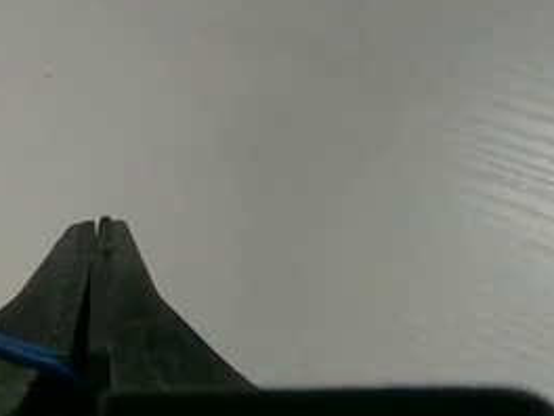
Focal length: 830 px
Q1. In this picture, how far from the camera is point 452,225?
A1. 22.0 cm

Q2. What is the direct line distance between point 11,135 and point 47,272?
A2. 14.5 cm

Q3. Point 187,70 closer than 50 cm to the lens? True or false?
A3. true

